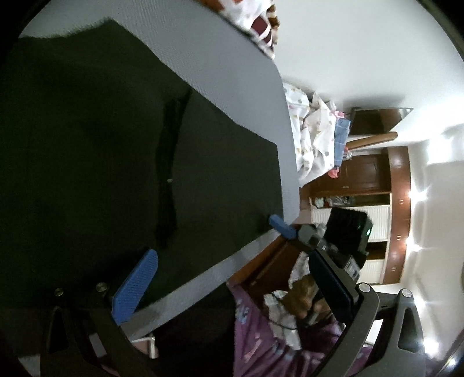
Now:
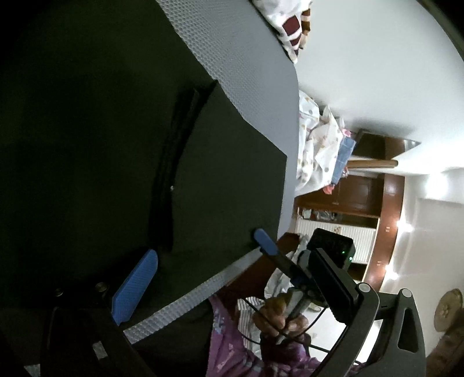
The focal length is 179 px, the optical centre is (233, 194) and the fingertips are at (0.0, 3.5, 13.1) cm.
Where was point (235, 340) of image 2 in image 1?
[261, 329]
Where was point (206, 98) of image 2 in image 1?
[185, 105]
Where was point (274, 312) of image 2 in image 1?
[300, 294]
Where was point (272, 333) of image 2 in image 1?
[299, 315]
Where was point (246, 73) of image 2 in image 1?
[223, 77]
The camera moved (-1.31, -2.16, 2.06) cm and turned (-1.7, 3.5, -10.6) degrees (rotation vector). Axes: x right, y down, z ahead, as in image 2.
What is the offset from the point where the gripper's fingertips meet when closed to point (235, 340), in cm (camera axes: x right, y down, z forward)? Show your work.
Same point in image 1: (261, 329)
Lens distortion: too large to triangulate
Depth ≈ 23.2 cm
Right of the camera ≈ 0.4 cm
Down from the camera ≈ 25.2 cm
Offset = (right, down, depth) - fingertips = (0.4, 25.2, 23.2) - (0.0, 3.5, 13.1) = (0.4, 21.7, 10.1) cm
Between the fingers? no
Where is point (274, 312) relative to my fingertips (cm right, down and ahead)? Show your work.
Same point in image 1: (300, 294)
Lens distortion: too large to triangulate
Depth ≈ 21.2 cm
Right of the camera ≈ 6.0 cm
Down from the camera ≈ 17.1 cm
Offset = (right, down, depth) - fingertips = (6.0, 17.1, 21.2) - (0.0, 3.5, 13.1) = (6.0, 13.6, 8.1) cm
Between the fingers? no
